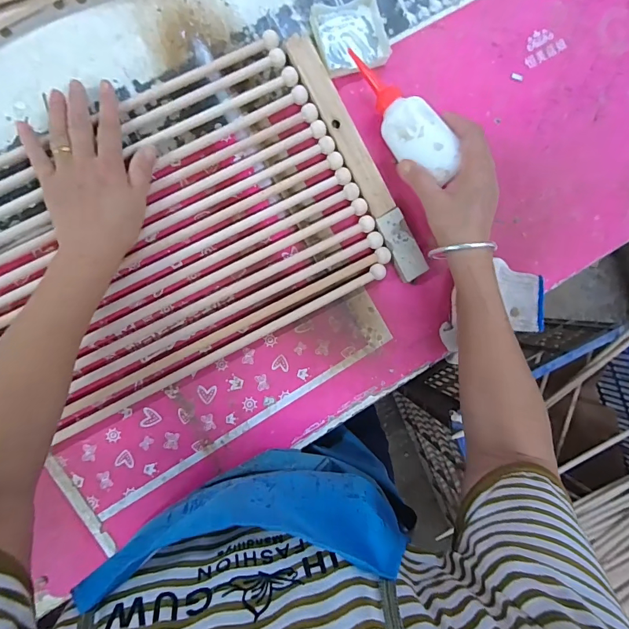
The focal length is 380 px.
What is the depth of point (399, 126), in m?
0.40
